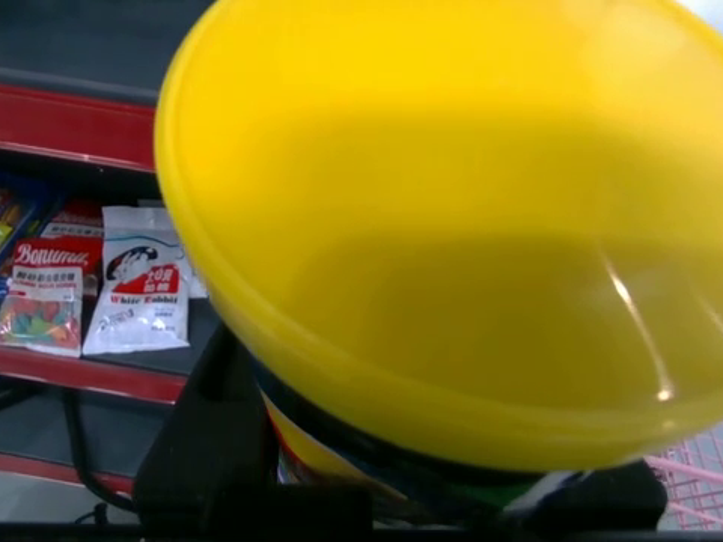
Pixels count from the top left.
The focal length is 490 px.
How much distance separates the camera from pixel (x=112, y=237)? (Unit: inches) Return JSON.

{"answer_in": 26.7}

Tell me: pixel (x=145, y=336) or pixel (x=89, y=139), which is nearer the camera? Return JSON.

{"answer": "pixel (x=89, y=139)"}

If I'm looking through this camera, how far away is pixel (x=148, y=372)? (Unit: inches) Return JSON.

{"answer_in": 24.6}

Which of pixel (x=9, y=479) and pixel (x=148, y=390) is the camera farther from? Return JSON.

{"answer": "pixel (x=9, y=479)"}

What distance separates pixel (x=148, y=390) from pixel (x=148, y=372)? (Unit: inches) Return JSON.

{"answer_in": 1.2}

How far does the camera sit from pixel (x=193, y=342)? (Unit: inches) Return JSON.

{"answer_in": 25.6}

